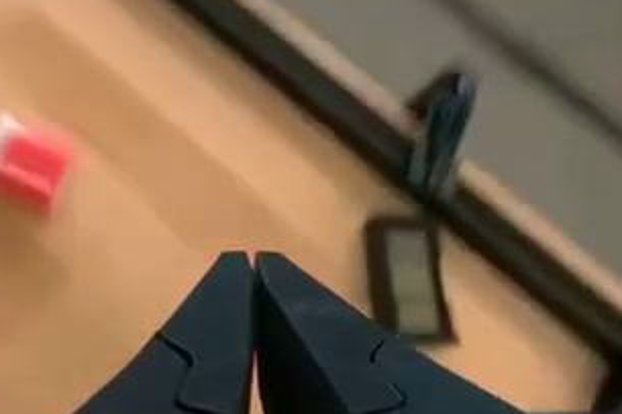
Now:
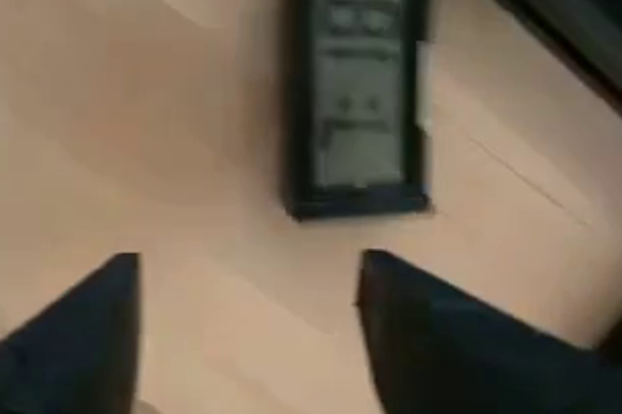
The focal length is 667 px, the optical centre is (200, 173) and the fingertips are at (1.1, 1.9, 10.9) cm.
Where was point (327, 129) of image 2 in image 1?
[399, 300]
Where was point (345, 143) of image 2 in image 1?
[408, 308]
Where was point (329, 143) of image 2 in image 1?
[400, 307]
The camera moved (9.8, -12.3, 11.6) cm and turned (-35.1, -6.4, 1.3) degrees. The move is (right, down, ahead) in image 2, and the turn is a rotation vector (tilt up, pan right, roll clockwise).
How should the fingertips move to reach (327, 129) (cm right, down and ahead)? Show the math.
In image 1: (399, 300)
Lens distortion: small
Corrected for the turn = (399, 300) rotated by (35.1, 6.4, -1.3) degrees = (504, -139)
Parallax in y = -139 − 129 = -268 px
Pixels from centre = -139 − 173 = -312 px
Depth = (focal length × move down − pixels from centre × move ahead) ÷ parallax = (667 × (-12.3) − (-312) × 11.6) ÷ (-268) = (-8204.1 − (-3619.2)) ÷ (-268) = -4584.9 ÷ (-268) = 17.1 cm
Right of the camera = (x − centre x) × depth ÷ focal length = (327 − 200) × 17.1 ÷ 667 = 3.3 cm
Down from the camera = (y − centre y) × depth ÷ focal length = (129 − 173) × 17.1 ÷ 667 = -1.1 cm
Offset = (right, down, depth) − fingertips = (3.3, -1.1, 17.1) − (1.1, 1.9, 10.9) = (2.2, -3.0, 6.2) cm
Would closing now pinch that exact spot? no
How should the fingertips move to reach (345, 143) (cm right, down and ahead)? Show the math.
In image 1: (408, 308)
Lens distortion: small
Corrected for the turn = (408, 308) rotated by (35.1, 6.4, -1.3) degrees = (513, -130)
Parallax in y = -130 − 143 = -273 px
Pixels from centre = -130 − 173 = -303 px
Depth = (focal length × move down − pixels from centre × move ahead) ÷ parallax = (667 × (-12.3) − (-303) × 11.6) ÷ (-273) = (-8204.1 − (-3514.8)) ÷ (-273) = -4689.3 ÷ (-273) = 17.2 cm
Right of the camera = (x − centre x) × depth ÷ focal length = (345 − 200) × 17.2 ÷ 667 = 3.7 cm
Down from the camera = (y − centre y) × depth ÷ focal length = (143 − 173) × 17.2 ÷ 667 = -0.8 cm
Offset = (right, down, depth) − fingertips = (3.7, -0.8, 17.2) − (1.1, 1.9, 10.9) = (2.6, -2.7, 6.3) cm
Would closing now pinch that exact spot? no
